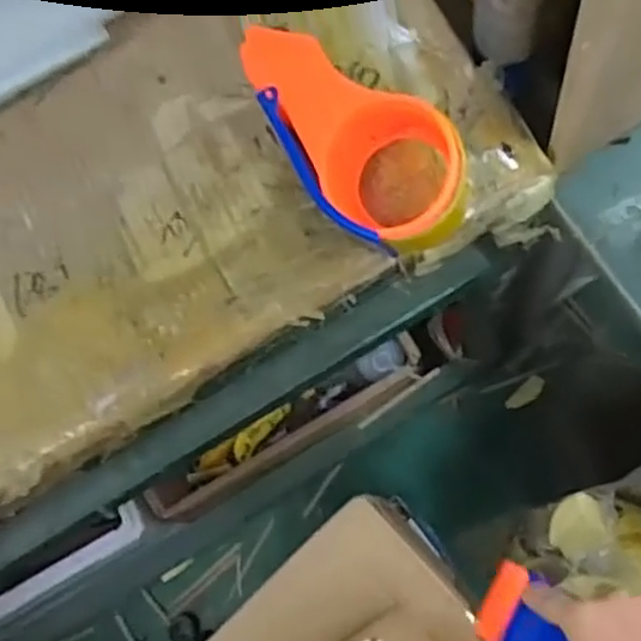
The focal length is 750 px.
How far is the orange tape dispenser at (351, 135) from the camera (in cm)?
45.5
